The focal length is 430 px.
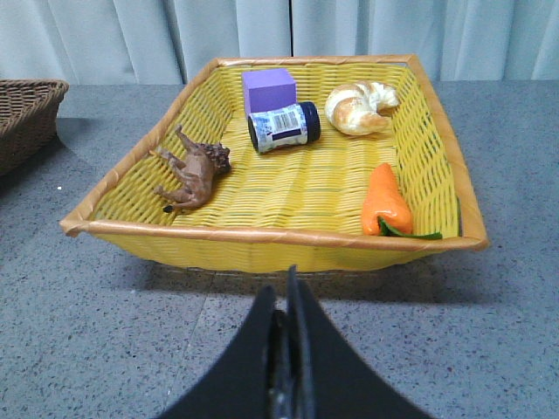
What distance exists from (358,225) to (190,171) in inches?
6.71

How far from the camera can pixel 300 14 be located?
0.667 metres

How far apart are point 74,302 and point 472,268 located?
1.048 feet

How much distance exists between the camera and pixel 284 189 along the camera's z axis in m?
0.443

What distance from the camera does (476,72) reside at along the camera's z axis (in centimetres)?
68.9

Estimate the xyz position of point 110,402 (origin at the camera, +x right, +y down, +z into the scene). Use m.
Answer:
(-0.104, 0.128, 0.273)

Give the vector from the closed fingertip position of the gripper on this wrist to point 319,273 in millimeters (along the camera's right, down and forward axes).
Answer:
(32, 29, 237)

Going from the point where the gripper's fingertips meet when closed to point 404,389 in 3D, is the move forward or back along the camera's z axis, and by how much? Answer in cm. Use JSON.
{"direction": "forward", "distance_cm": 15.1}

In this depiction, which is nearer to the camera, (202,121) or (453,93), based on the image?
(202,121)

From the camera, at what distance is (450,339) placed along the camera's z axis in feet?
0.972

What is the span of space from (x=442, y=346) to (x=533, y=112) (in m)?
0.432

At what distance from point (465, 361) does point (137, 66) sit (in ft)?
2.246

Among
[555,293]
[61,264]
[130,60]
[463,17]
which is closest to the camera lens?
[555,293]

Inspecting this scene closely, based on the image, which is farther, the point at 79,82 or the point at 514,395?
the point at 79,82

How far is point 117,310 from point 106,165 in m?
0.248

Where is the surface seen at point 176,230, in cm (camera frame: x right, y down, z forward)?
(-6.8, 2.2, 29.4)

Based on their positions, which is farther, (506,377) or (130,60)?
(130,60)

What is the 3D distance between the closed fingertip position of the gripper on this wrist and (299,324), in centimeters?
2.7

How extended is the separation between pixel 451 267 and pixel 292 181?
18.0 centimetres

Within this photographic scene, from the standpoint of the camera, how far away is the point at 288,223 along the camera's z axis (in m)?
0.393

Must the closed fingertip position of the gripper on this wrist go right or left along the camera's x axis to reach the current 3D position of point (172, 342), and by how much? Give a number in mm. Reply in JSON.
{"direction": "left", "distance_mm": 77}

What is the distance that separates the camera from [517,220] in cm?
39.7

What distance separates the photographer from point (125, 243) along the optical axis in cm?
32.3

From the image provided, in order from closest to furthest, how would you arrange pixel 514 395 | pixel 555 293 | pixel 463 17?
pixel 514 395, pixel 555 293, pixel 463 17

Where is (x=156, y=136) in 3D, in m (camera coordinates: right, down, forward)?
(-0.124, -0.065, 0.447)

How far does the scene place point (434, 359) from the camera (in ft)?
0.933

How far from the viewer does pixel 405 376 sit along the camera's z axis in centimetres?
27.5
